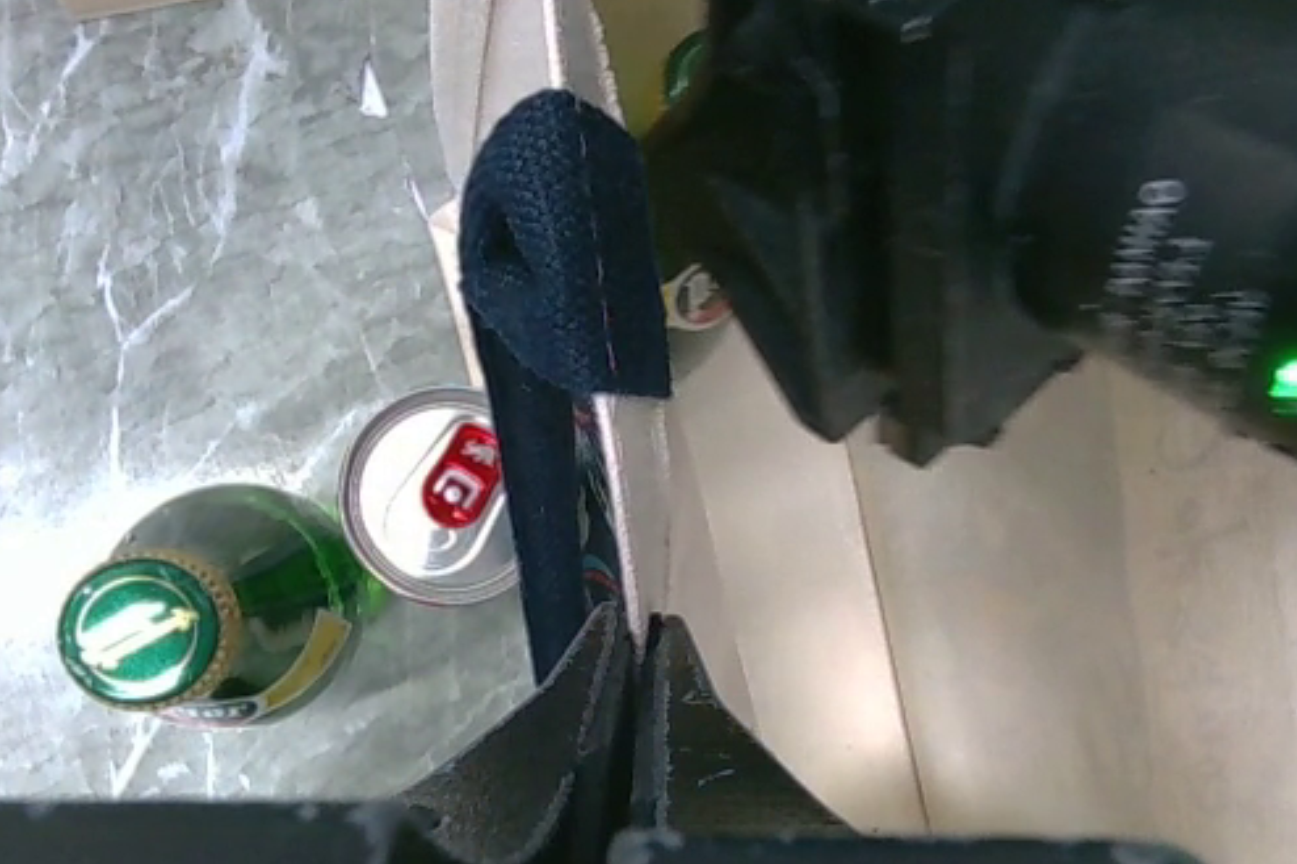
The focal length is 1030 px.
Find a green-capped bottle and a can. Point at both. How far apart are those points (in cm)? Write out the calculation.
Green-capped bottle: at (221, 610), depth ~ 18.0 cm
Can: at (424, 513), depth ~ 23.8 cm
Difference in the image plane ~ 2.7 cm
Depth difference = 23.8 - 18.0 = 5.8 cm
Total distance = sqrt(difference in the image plane**2 + depth difference**2) = sqrt(2.7**2 + 5.8**2) = 6.4 cm
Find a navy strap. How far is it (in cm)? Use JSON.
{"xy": [552, 237], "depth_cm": 12.8}
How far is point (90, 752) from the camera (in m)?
0.335
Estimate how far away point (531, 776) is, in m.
0.086
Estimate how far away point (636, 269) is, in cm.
13.8
